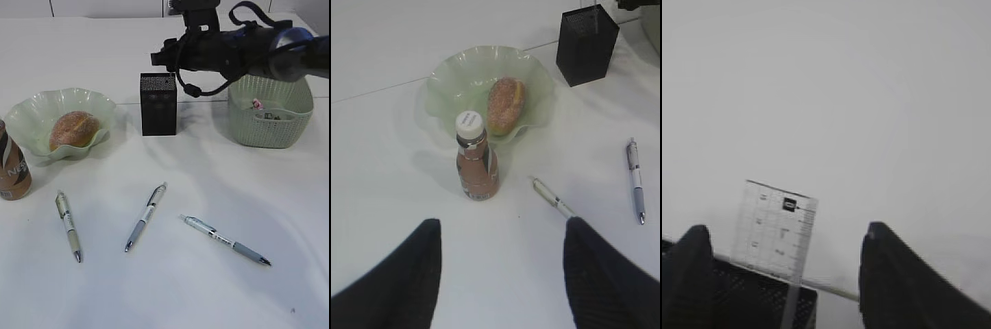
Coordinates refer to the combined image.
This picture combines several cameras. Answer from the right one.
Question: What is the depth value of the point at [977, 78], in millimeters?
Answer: 455 millimeters.

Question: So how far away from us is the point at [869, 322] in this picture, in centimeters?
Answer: 11.4 centimeters.

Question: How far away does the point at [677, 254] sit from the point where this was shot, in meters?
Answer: 0.097 meters.

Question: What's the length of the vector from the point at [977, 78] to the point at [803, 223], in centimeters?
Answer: 35.1 centimeters.

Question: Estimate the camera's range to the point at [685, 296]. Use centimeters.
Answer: 9.1 centimeters.

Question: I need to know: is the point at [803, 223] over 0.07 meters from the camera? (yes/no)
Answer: Yes.

